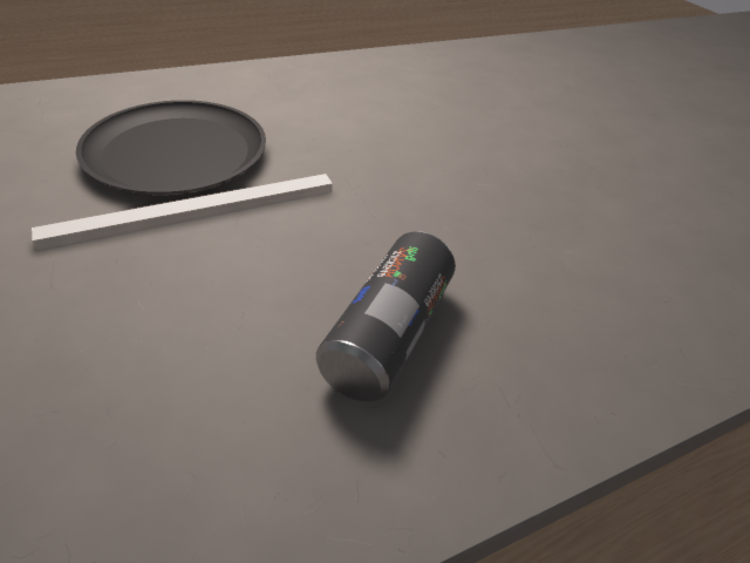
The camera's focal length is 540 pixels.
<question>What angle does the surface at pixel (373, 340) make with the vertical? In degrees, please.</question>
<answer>about 71 degrees</answer>
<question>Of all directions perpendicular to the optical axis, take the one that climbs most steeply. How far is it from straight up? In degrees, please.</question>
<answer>about 43 degrees</answer>
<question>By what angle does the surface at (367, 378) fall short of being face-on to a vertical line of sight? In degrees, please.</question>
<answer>about 90 degrees</answer>
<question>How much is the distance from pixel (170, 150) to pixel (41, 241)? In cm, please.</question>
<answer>about 16.9 centimetres</answer>
